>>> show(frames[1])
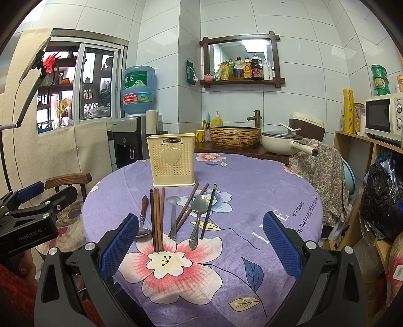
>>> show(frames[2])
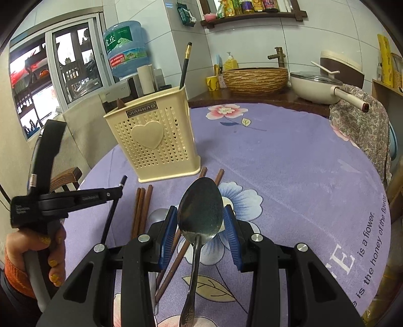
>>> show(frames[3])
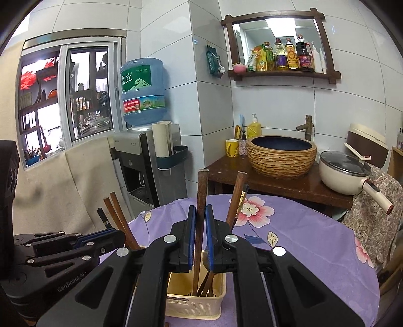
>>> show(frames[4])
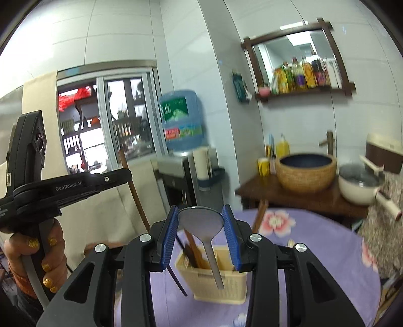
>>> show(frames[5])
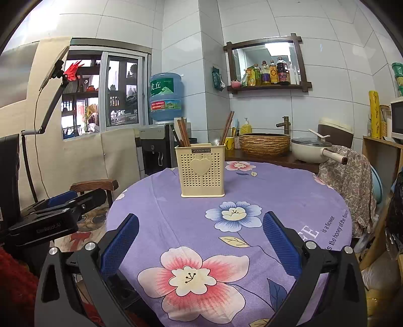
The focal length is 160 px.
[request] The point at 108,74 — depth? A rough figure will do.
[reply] 93 cm.
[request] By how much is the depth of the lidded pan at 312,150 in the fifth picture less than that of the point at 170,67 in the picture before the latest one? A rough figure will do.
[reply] 41 cm.
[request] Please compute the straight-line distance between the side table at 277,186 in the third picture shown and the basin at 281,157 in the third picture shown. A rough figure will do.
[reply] 12 cm.
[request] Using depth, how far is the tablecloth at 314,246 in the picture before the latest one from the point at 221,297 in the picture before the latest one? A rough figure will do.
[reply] 33 cm.
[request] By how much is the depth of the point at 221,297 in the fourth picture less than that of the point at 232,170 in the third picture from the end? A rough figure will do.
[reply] 55 cm.
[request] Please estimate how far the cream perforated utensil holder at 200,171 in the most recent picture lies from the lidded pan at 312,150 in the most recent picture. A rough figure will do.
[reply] 67 cm.
